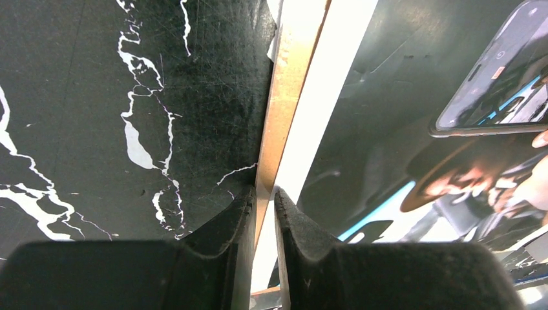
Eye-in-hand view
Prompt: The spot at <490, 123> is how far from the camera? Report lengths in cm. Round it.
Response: From the lens, the spot at <490, 123> is about 14 centimeters away.

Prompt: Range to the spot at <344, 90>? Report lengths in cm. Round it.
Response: The range from the camera to the spot at <344, 90> is 11 centimeters.

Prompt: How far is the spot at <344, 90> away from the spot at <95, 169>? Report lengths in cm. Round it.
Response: A string stretched from the spot at <344, 90> to the spot at <95, 169> would measure 11 centimeters.

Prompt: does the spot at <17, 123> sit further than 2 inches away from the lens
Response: yes

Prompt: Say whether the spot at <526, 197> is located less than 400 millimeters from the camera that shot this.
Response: yes

